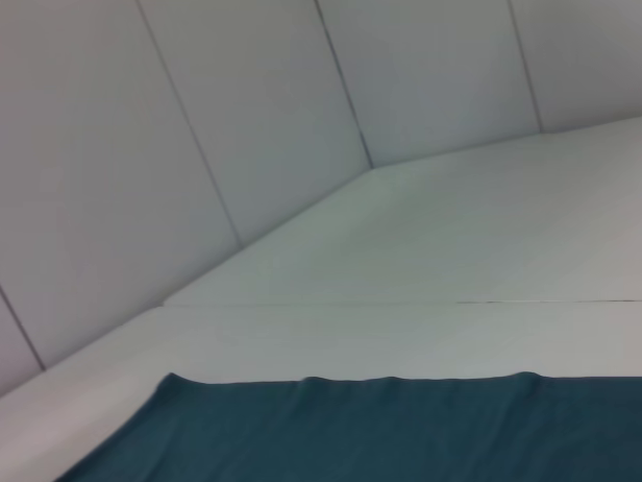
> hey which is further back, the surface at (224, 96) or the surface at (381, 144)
The surface at (381, 144).
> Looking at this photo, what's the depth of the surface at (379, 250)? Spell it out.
Eighty-five centimetres.
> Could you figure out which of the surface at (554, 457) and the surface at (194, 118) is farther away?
The surface at (194, 118).
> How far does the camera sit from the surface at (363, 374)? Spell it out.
Fifty-five centimetres.
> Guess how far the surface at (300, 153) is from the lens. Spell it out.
One hundred twenty-four centimetres.
